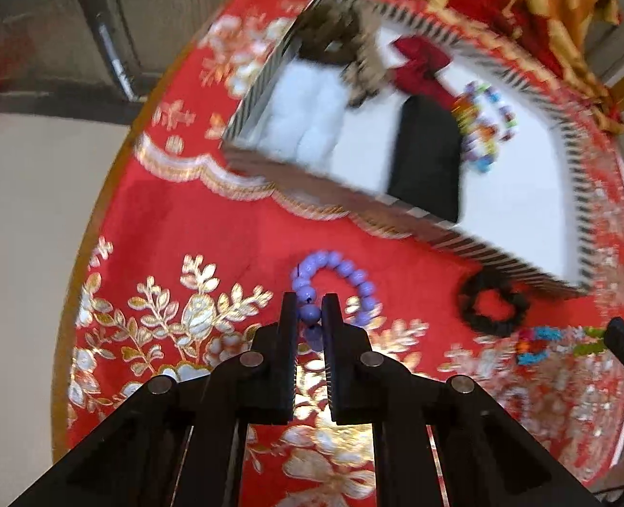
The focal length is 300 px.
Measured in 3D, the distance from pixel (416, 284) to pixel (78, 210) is 49.0 inches.
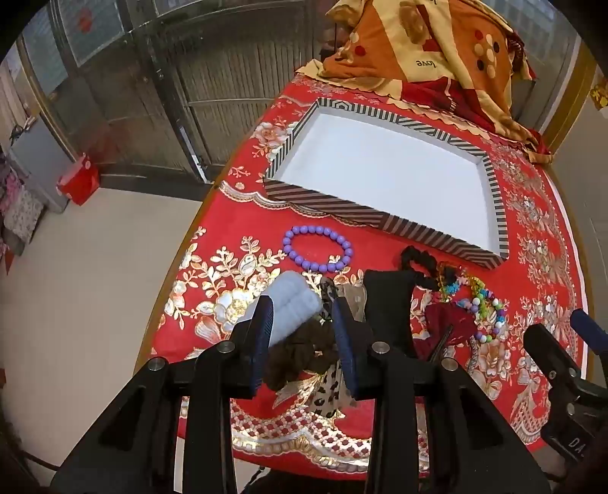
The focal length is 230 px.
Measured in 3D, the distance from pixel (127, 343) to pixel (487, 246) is 58.8 inches.
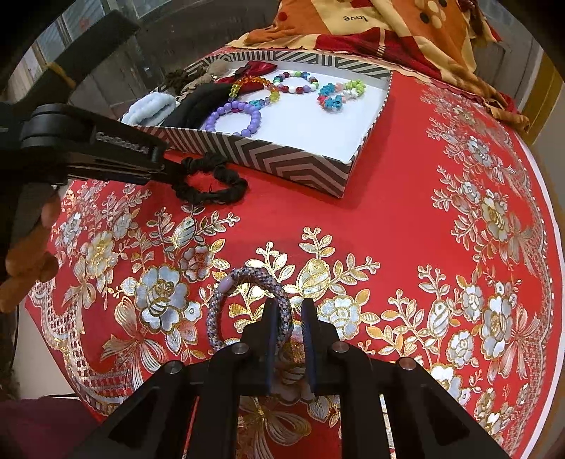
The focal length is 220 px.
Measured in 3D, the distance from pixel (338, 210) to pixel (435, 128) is 7.8 inches.
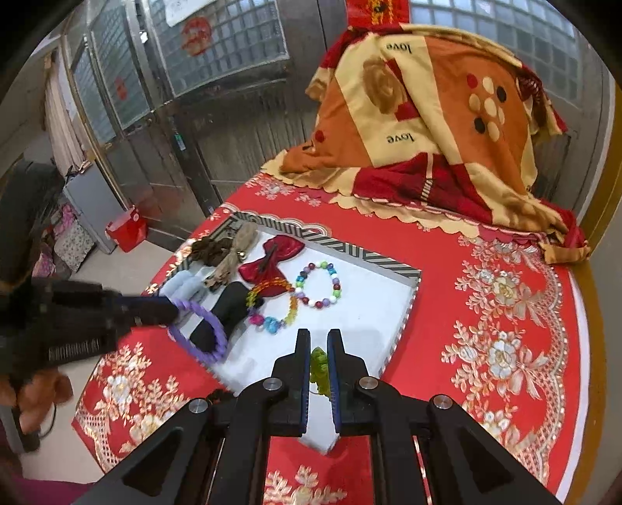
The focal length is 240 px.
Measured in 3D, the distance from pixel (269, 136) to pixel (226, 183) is 16.7 inches.
